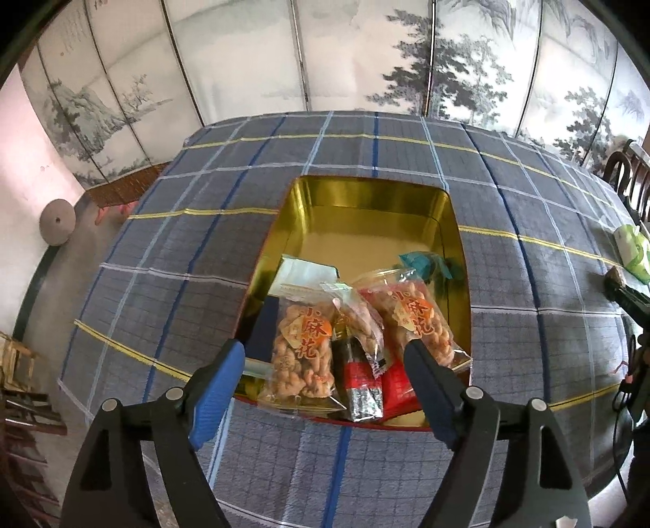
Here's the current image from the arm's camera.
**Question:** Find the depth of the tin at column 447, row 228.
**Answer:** Looks like 24.1 cm.

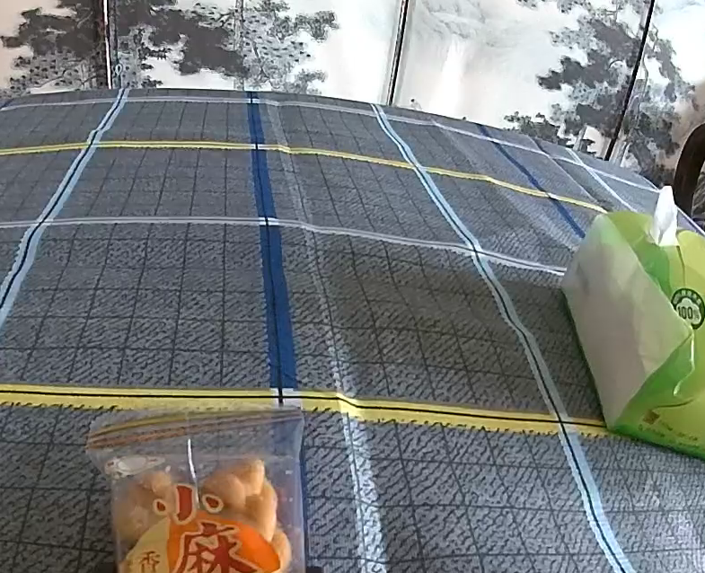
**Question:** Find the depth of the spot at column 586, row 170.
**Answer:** Looks like 48.7 cm.

